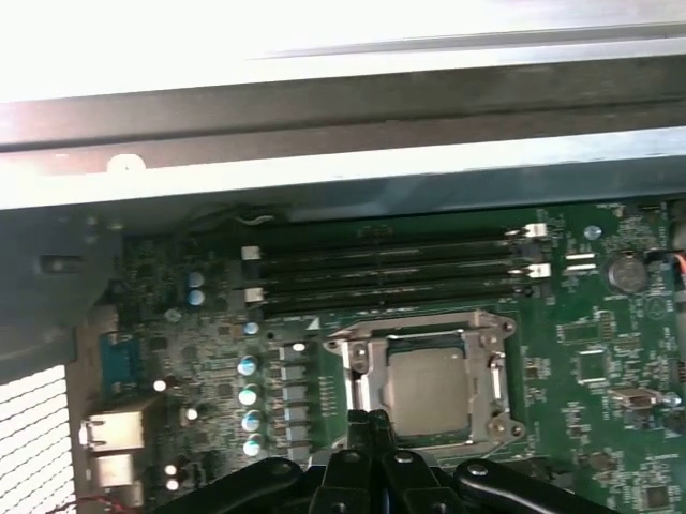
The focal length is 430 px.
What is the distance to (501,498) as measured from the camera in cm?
9.7

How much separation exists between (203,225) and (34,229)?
3.56 inches

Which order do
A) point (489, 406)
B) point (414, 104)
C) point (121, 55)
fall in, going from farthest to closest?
1. point (121, 55)
2. point (489, 406)
3. point (414, 104)

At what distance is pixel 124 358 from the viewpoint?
21.4cm

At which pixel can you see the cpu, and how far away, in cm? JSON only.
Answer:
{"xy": [429, 391], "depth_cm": 21.6}

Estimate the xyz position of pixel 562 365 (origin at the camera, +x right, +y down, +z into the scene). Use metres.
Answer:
(0.118, 0.056, 0.227)

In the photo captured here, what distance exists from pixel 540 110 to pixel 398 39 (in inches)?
7.84

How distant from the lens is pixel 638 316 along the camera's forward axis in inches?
9.04

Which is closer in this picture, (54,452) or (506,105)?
(506,105)

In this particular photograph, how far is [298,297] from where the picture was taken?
22.2 cm

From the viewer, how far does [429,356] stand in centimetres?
21.6

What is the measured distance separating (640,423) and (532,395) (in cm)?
5.7

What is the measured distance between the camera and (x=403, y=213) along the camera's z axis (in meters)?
0.218

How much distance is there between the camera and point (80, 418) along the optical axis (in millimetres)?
190

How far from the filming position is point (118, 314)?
0.705ft

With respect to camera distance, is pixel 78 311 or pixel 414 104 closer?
pixel 414 104

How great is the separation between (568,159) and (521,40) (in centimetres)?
21.6

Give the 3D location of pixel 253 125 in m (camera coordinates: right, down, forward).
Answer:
(-0.016, -0.024, 0.075)
